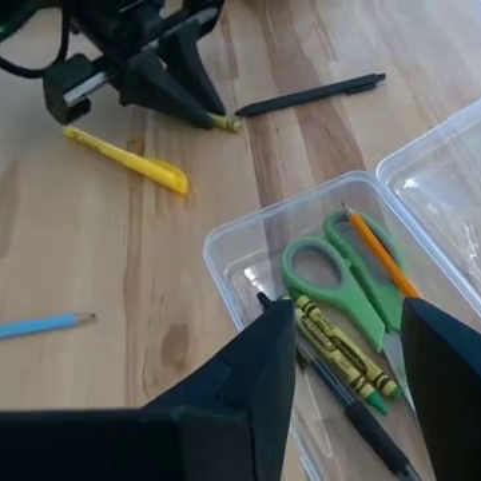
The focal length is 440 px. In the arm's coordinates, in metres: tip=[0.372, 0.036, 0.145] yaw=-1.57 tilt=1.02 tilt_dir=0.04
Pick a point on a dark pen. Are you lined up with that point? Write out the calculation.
Dark pen: pixel (358, 414)
Going straight down, the gripper lands at: (342, 456)
Offset right in the picture ~ 0.010 m
Offset up in the picture ~ 0.018 m
Picture right, in the arm's axes = (cos(yaw), sin(yaw)) = (cos(-1.57), sin(-1.57)) = (0.001, -1.000)
Picture up, in the arm's axes = (-sin(yaw), cos(yaw)) = (1.000, 0.001)
Move = offset right * picture right + offset up * picture up = 0.010 * (0.001, -1.000) + 0.018 * (1.000, 0.001) = (0.018, -0.010) m
Target = tip + move = (0.372, 0.036) + (0.018, -0.010) = (0.390, 0.026) m
Length of the move = sqrt(0.018**2 + (-0.010)**2) = 0.021 m
Lined up (within 0.02 m)? 0.021 >= 0.02, so no
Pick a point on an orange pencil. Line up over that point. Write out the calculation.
Orange pencil: pixel (356, 219)
Going straight down, the gripper lands at: (342, 456)
Offset right in the picture ~ 0.016 m
Offset up in the picture ~ 0.150 m
Picture right, in the arm's axes = (cos(yaw), sin(yaw)) = (cos(-1.57), sin(-1.57)) = (0.001, -1.000)
Picture up, in the arm's axes = (-sin(yaw), cos(yaw)) = (1.000, 0.001)
Move = offset right * picture right + offset up * picture up = 0.016 * (0.001, -1.000) + 0.150 * (1.000, 0.001) = (0.150, -0.016) m
Target = tip + move = (0.372, 0.036) + (0.150, -0.016) = (0.522, 0.020) m
Length of the move = sqrt(0.150**2 + (-0.016)**2) = 0.151 m
Already lined up (within 0.02 m)? 0.151 >= 0.02, so no
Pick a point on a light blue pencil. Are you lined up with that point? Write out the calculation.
Light blue pencil: pixel (20, 328)
Going straight down, the gripper lands at: (342, 456)
Offset right in the picture ~ -0.199 m
Offset up in the picture ~ 0.071 m
Picture right, in the arm's axes = (cos(yaw), sin(yaw)) = (cos(-1.57), sin(-1.57)) = (0.001, -1.000)
Picture up, in the arm's axes = (-sin(yaw), cos(yaw)) = (1.000, 0.001)
Move = offset right * picture right + offset up * picture up = -0.199 * (0.001, -1.000) + 0.071 * (1.000, 0.001) = (0.071, 0.199) m
Target = tip + move = (0.372, 0.036) + (0.071, 0.199) = (0.443, 0.235) m
Length of the move = sqrt(0.071**2 + 0.199**2) = 0.211 m
Lined up (within 0.02 m)? 0.211 >= 0.02, so no
